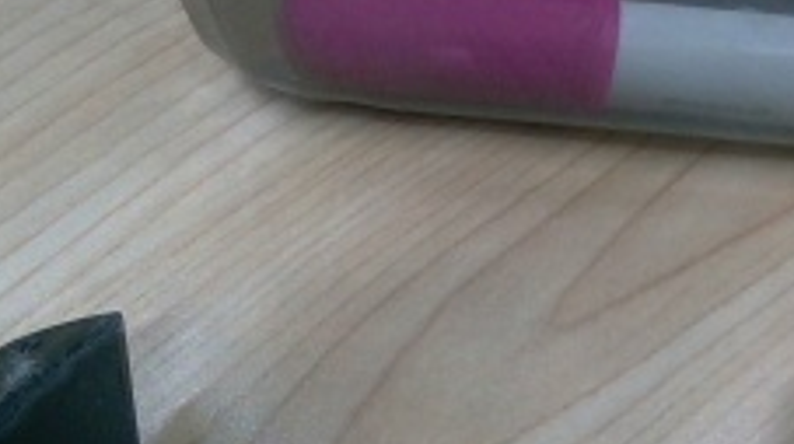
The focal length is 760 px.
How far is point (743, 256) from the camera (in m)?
0.113
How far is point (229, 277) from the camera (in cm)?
11.0
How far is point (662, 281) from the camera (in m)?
0.111
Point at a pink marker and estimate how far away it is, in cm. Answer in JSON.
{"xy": [393, 33], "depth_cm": 10.5}
